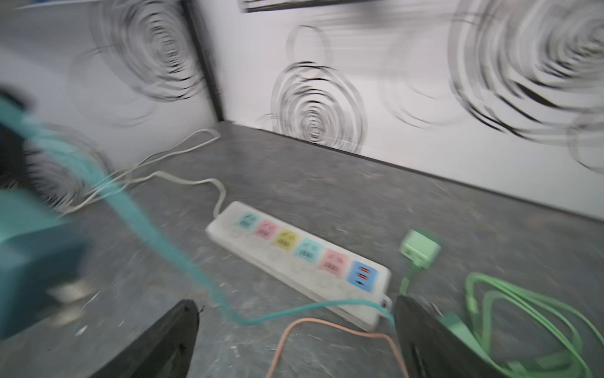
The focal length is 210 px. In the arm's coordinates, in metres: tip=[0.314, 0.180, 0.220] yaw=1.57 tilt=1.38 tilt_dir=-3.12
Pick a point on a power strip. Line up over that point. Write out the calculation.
Power strip: pixel (294, 259)
Spot straight below the gripper: below the picture
Offset right in the picture ≈ -0.024 m
Offset up in the picture ≈ 0.147 m
Picture right, in the arm's axes = (cos(yaw), sin(yaw)) = (cos(1.57), sin(1.57)) = (0.001, 1.000)
Picture up, in the arm's axes = (-sin(yaw), cos(yaw)) = (-1.000, 0.001)
Move = offset right × picture right + offset up × picture up = -0.024 × (0.001, 1.000) + 0.147 × (-1.000, 0.001) = (-0.147, -0.024) m
New position = tip + move = (0.314, 0.180) + (-0.147, -0.024) = (0.167, 0.156) m
Distance to move = √((-0.147)² + (-0.024)²) = 0.149 m
Lined up before the move (within 0.02 m)? 0.149 ≥ 0.02, so no
